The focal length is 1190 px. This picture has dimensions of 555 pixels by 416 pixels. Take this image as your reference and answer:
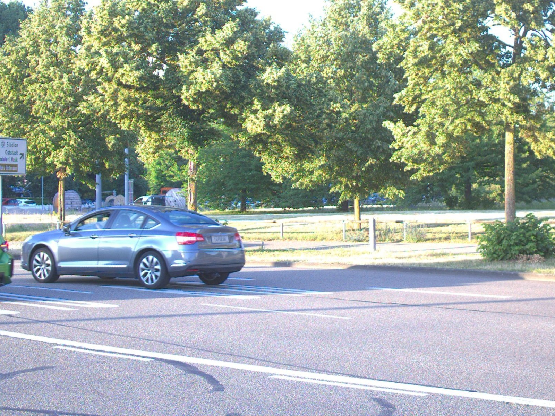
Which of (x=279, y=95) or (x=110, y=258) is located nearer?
(x=110, y=258)

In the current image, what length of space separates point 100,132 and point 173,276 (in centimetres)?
2619

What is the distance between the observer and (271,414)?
27.9ft

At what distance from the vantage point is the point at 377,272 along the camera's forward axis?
25.5m

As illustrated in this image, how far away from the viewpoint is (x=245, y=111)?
3303 centimetres

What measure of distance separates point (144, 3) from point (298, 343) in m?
21.2

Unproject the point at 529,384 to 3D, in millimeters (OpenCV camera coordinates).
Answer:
(2116, 1475, 9981)

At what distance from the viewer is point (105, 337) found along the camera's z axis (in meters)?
13.2

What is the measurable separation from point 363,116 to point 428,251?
894 cm

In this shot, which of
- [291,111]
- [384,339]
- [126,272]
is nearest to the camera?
[384,339]

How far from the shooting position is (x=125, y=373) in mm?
10484

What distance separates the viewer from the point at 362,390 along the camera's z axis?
31.6 ft

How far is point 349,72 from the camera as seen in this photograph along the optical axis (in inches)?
1524

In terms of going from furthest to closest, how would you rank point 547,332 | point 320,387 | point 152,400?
point 547,332
point 320,387
point 152,400

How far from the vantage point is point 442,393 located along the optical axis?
374 inches

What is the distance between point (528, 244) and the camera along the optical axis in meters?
26.5

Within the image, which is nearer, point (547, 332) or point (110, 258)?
point (547, 332)

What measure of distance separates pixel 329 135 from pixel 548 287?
41.0 ft

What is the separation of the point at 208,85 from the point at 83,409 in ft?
76.3

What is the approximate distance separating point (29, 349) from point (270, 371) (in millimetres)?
2921

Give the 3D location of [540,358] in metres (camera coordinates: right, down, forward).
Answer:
(2.59, 1.47, 11.67)

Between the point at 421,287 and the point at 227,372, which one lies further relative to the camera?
the point at 421,287

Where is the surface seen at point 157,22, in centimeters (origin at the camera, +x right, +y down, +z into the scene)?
(-325, -498, 3208)
